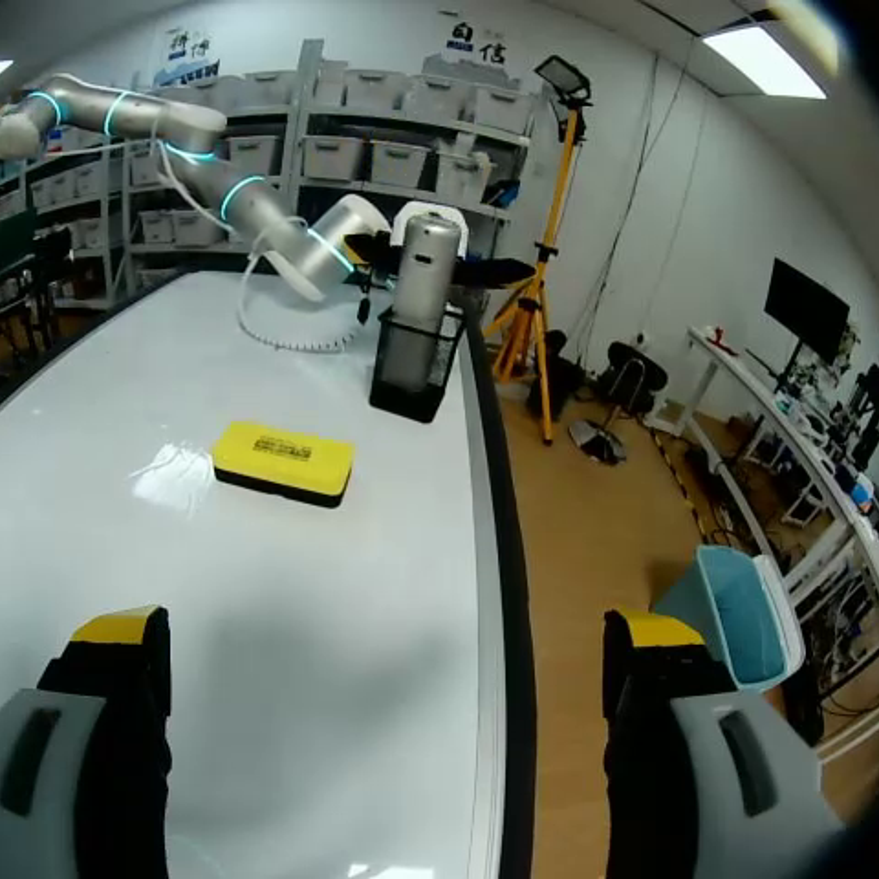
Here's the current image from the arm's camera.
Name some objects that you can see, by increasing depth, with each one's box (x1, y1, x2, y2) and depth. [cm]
- yellow whiteboard eraser: [212, 421, 353, 507], 28.4 cm
- silver cylinder: [394, 214, 461, 331], 31.3 cm
- black mesh pen holder: [370, 304, 463, 423], 36.4 cm
- gray storage bin: [302, 136, 363, 181], 146.7 cm
- gray storage bin: [227, 136, 278, 176], 148.0 cm
- gray storage bin: [370, 141, 430, 189], 154.2 cm
- gray storage bin: [436, 154, 493, 205], 156.0 cm
- gray storage bin: [172, 211, 225, 247], 176.1 cm

